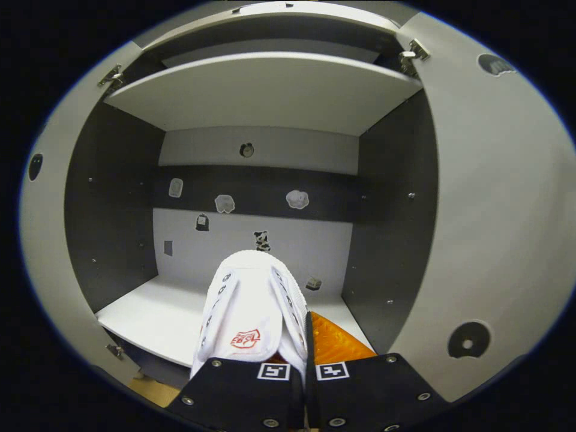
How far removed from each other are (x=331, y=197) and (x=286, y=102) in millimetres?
250

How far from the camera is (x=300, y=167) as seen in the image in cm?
41.6

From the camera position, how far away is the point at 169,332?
9.14 inches

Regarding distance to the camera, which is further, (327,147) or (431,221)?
(327,147)

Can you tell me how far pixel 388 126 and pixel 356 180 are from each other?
0.177 m

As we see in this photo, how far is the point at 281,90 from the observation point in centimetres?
24.2

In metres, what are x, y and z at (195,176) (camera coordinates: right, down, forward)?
(-0.225, -0.110, 0.418)

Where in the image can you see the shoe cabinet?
(269, 90)

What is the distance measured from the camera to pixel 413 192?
7.63 inches

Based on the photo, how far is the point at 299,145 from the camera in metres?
0.410

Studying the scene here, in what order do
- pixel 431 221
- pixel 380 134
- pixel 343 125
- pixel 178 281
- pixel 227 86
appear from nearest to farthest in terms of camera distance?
pixel 431 221 < pixel 227 86 < pixel 380 134 < pixel 343 125 < pixel 178 281

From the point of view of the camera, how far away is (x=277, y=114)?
336 mm

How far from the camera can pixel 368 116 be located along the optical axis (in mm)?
292

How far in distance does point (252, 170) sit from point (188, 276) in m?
0.353

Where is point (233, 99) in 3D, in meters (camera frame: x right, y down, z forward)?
(-0.099, -0.233, 0.271)

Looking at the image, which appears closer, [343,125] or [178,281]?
[343,125]

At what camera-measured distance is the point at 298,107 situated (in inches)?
11.72

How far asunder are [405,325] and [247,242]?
367 millimetres
